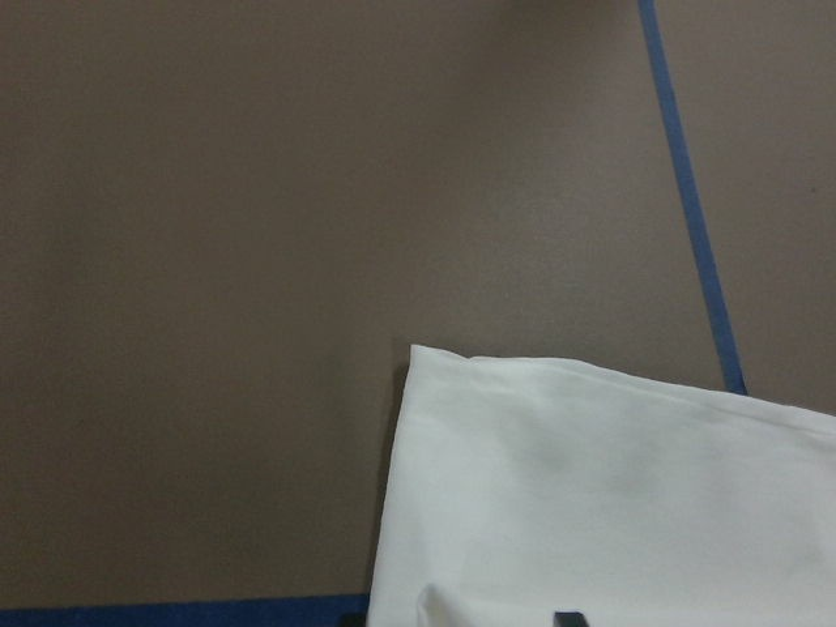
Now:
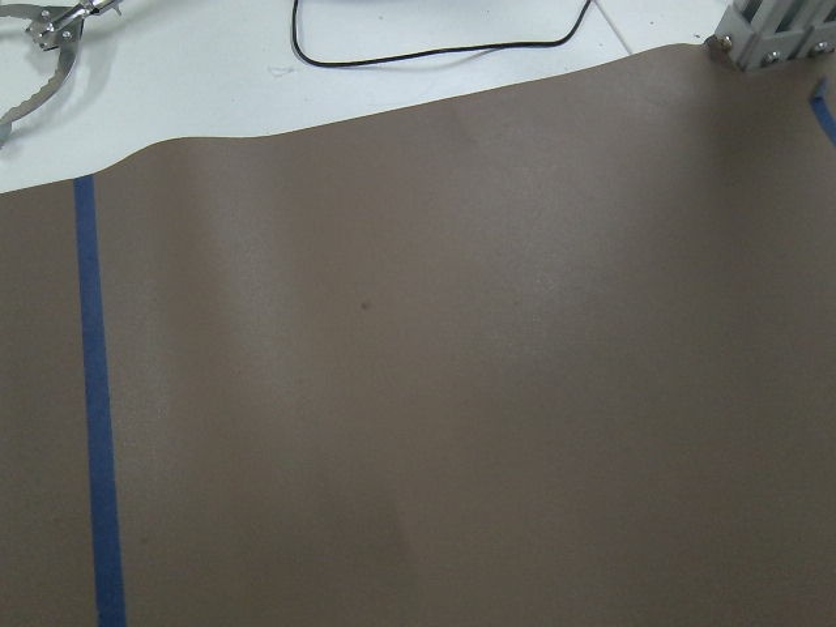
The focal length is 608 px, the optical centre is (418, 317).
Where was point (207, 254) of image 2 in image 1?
out of view
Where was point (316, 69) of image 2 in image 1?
out of view
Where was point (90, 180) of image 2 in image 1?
out of view
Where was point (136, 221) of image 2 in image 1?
out of view
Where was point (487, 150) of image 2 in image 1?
out of view
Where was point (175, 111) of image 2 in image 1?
out of view
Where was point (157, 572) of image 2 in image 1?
out of view
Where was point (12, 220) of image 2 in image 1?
out of view
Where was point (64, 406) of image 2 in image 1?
out of view
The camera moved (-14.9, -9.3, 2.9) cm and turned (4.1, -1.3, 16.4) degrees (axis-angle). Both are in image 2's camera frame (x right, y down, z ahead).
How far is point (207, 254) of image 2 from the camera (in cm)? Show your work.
Same point in image 1: out of view, so can't triangulate
Depth ≈ 29.5 cm
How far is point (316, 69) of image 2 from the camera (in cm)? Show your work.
Same point in image 1: out of view, so can't triangulate
Depth ≈ 50.7 cm
